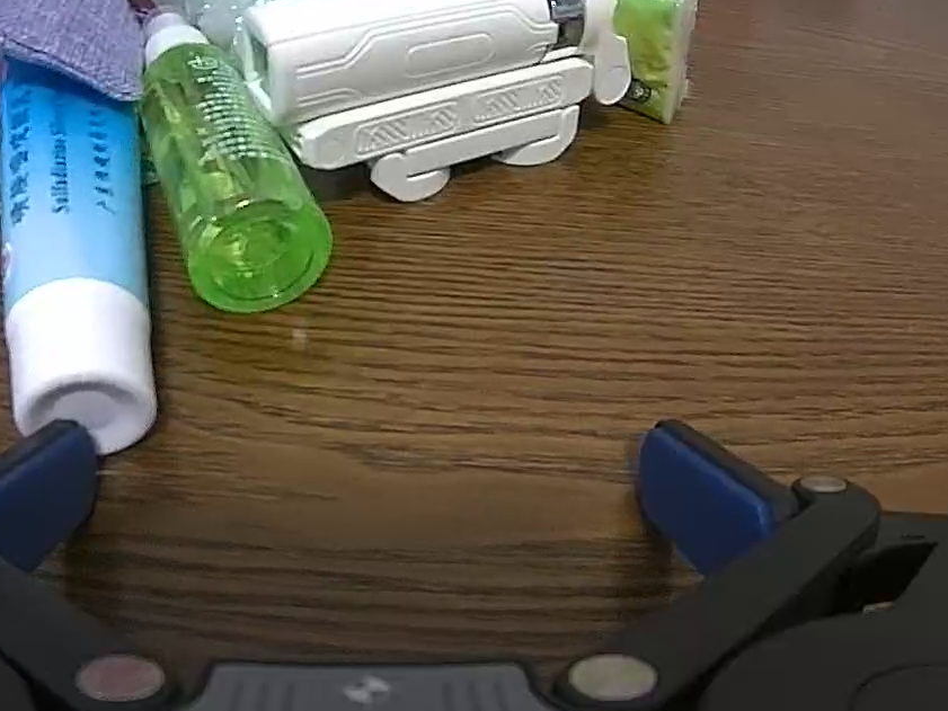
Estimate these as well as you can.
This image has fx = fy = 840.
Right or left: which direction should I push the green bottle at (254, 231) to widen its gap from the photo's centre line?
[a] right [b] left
[b]
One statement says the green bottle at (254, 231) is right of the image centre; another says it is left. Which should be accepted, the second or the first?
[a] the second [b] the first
[a]
